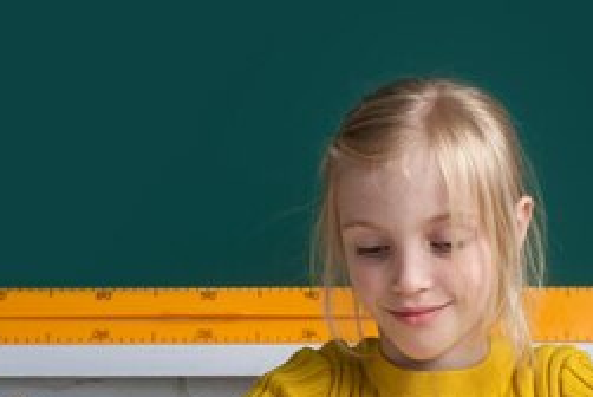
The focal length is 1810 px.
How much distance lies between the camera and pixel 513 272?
157cm

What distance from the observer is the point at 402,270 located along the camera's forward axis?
1460mm

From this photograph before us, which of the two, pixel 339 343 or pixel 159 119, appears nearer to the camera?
pixel 339 343

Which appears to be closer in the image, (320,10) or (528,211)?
(528,211)

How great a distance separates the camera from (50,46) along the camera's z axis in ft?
6.92

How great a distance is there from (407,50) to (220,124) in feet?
0.75

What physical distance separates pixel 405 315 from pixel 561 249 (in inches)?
23.8

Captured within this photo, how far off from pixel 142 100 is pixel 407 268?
0.71m

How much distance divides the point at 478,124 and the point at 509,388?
0.24 metres

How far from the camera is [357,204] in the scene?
4.90 ft

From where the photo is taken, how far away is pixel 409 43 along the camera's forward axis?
2.07 meters

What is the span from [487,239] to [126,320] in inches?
26.0

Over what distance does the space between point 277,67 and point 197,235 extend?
213 millimetres

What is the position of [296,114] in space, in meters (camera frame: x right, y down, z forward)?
(0.00, -0.10, 2.08)

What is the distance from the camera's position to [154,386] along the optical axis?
2071 millimetres

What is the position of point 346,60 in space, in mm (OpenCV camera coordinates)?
(57, -158, 2077)

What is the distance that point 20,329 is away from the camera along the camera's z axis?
208 centimetres

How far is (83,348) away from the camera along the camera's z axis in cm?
205

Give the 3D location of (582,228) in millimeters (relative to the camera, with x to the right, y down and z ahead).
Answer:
(327, 34, 2053)

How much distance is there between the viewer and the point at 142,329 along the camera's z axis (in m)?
2.07

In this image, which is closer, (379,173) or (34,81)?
(379,173)
